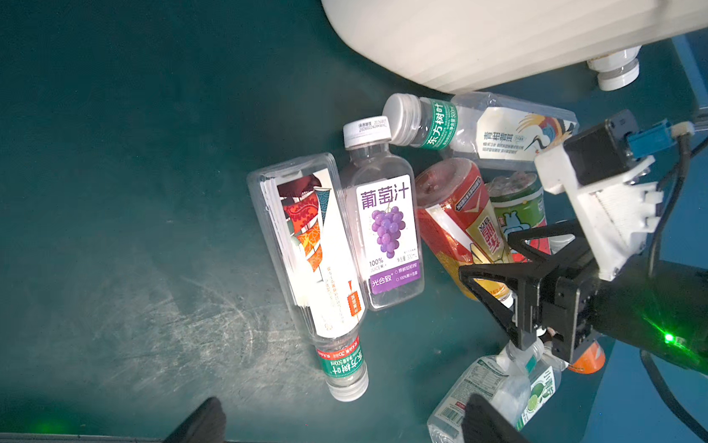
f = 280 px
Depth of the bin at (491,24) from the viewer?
181 mm.
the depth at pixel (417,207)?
267 mm.
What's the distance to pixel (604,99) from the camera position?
455 mm.
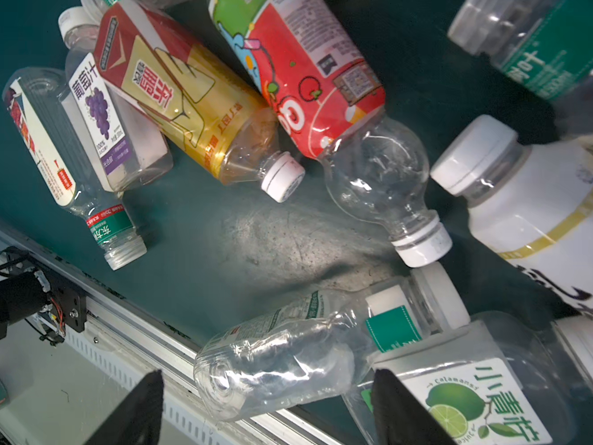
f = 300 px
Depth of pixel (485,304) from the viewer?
226 mm.
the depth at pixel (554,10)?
144 mm.
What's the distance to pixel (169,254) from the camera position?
321 mm.
